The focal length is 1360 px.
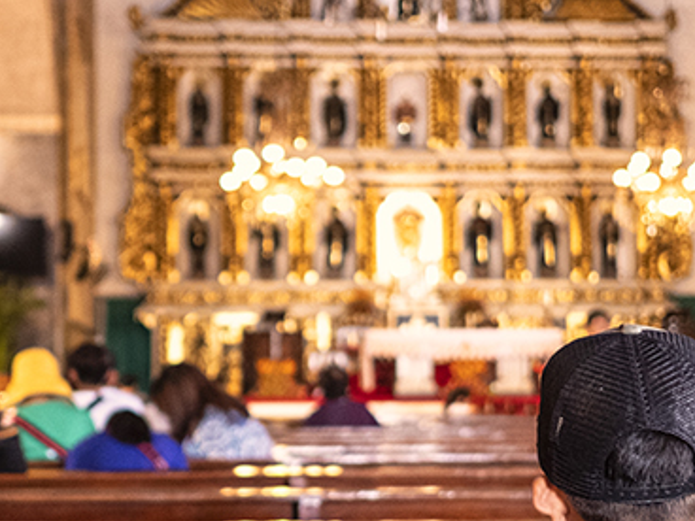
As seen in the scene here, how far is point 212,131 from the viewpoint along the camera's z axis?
17.7 metres

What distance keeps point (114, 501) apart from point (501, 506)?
1.06 meters

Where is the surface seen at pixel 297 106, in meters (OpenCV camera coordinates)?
(-0.64, -1.95, 17.57)

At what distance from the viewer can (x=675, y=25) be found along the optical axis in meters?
17.9

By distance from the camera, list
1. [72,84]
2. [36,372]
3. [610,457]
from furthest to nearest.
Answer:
[72,84], [36,372], [610,457]

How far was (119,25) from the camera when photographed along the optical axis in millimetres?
17538

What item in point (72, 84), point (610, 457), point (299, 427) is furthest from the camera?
point (72, 84)

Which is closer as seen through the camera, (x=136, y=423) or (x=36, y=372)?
(x=136, y=423)

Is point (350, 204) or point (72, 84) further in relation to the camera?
point (350, 204)

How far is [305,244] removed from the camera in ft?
56.9

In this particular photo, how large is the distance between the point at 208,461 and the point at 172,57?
39.8ft

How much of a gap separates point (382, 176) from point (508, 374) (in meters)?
3.33

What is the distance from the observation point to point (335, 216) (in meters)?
17.8

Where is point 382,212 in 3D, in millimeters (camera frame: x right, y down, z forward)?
(452, -620, 17956)

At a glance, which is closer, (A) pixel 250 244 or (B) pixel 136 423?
(B) pixel 136 423

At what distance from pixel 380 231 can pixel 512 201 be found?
1.74 metres

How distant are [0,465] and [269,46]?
13.0 meters

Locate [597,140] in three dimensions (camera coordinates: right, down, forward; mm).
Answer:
(3248, -1544, 18021)

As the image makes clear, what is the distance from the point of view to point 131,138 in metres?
17.1

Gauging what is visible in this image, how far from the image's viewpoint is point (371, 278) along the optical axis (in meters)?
17.5

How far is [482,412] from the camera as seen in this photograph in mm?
14031

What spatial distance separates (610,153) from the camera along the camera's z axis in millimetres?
17663

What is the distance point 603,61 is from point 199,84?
5210 millimetres
